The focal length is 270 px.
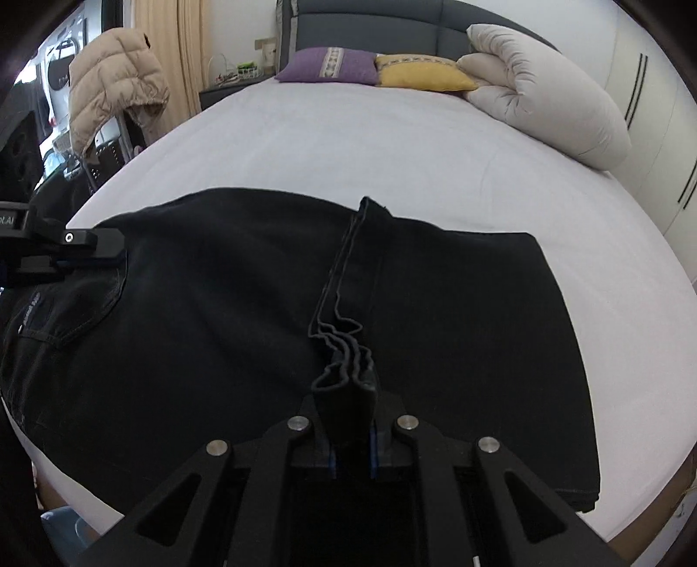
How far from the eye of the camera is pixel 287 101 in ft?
1.97

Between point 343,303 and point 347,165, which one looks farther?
point 347,165

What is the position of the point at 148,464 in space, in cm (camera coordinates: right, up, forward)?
(-10.8, -8.7, 9.4)

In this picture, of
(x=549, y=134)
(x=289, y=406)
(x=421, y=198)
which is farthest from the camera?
(x=549, y=134)

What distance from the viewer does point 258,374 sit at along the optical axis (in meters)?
0.14

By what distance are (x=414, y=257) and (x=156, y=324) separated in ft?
0.65

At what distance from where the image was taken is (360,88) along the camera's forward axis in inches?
30.04

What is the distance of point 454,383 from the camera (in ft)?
0.49

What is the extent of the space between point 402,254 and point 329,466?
16.6 centimetres

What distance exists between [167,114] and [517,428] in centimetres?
200.3

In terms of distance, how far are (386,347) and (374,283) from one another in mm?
49

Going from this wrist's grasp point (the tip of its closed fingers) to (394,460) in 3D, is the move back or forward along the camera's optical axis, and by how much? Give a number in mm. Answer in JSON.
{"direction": "back", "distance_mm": 60}

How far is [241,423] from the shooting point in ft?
0.40

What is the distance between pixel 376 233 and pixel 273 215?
94 mm

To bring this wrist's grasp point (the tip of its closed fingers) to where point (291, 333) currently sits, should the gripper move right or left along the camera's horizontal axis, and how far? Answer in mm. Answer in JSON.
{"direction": "left", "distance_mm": 36}

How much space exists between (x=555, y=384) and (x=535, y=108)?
921mm

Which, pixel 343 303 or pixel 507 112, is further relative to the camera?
pixel 507 112

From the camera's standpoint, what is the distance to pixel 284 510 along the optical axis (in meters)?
0.05

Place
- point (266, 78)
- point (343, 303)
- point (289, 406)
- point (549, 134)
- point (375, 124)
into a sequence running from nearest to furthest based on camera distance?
point (289, 406) → point (343, 303) → point (375, 124) → point (549, 134) → point (266, 78)

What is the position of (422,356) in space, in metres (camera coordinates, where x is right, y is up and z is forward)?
(0.044, -0.033, 0.157)

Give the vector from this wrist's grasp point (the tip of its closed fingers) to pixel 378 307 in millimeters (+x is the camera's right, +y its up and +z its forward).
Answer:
(17, 32, 43)

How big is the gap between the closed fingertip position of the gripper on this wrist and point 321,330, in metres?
0.04

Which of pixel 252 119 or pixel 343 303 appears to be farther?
pixel 252 119

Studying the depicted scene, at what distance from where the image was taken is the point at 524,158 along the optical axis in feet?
1.59

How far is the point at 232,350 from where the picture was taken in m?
0.15

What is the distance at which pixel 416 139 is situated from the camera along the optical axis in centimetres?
43.9

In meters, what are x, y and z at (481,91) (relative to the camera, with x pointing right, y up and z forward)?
(0.534, 0.851, 0.753)
